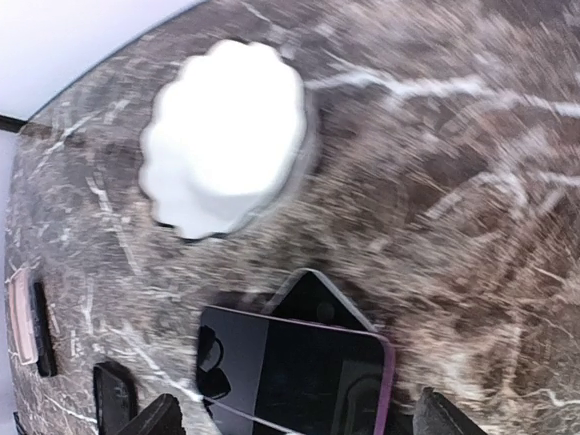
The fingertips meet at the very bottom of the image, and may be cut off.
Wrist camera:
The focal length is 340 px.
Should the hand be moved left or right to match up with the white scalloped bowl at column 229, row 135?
Going by the photo, left.
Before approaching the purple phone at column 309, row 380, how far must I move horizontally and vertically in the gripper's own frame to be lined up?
The gripper should go 5 mm to the right and 66 mm down.
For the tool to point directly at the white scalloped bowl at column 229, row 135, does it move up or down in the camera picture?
Up, toward the white scalloped bowl at column 229, row 135.
